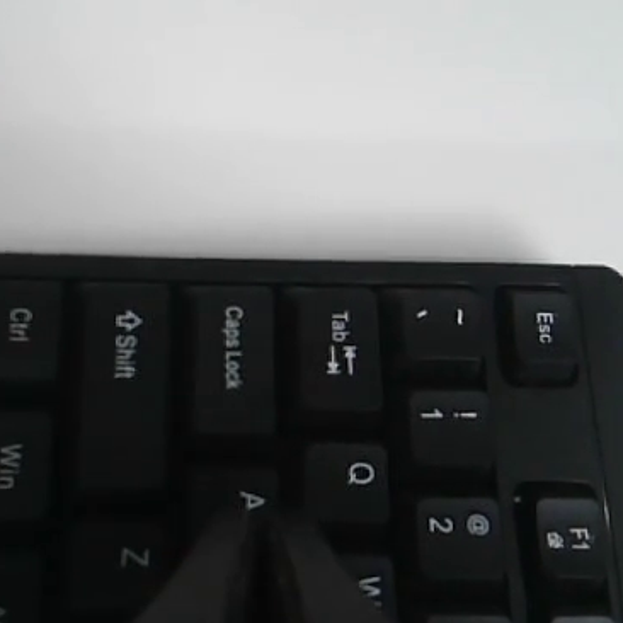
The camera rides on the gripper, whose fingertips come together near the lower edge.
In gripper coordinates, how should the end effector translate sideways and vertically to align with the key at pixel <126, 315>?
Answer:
left 2.3 cm, up 3.1 cm
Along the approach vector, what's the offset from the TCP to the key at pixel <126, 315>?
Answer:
4.3 cm
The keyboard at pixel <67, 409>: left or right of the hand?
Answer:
left
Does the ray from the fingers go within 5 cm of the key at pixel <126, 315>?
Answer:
yes
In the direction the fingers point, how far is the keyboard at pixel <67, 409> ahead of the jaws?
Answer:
3.2 cm
